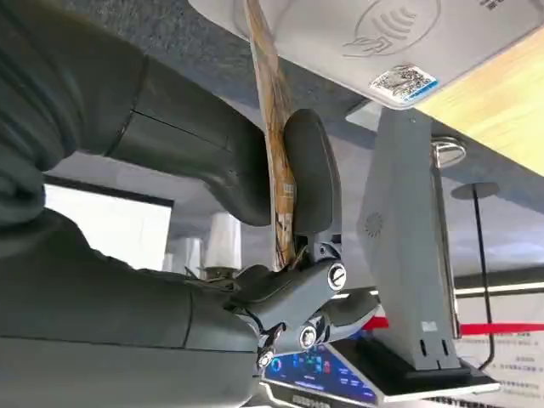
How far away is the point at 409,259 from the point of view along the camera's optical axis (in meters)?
1.177

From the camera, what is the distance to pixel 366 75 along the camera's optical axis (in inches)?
6.30

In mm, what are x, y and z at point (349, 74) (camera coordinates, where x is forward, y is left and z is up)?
(161, -35, 57)

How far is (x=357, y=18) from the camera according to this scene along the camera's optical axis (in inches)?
5.36

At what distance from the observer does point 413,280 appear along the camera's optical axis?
1.155 metres

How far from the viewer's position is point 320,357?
7236 mm

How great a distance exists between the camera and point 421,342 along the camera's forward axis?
1081 mm

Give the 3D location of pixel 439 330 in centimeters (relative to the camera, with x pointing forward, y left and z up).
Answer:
(112.8, -53.6, -40.4)

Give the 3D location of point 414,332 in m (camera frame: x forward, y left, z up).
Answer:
(1.087, -0.435, -0.394)

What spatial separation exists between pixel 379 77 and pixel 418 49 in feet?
0.066

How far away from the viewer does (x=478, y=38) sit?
0.461ft

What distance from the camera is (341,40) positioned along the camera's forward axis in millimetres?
145

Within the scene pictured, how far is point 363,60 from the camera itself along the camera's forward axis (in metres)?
0.153
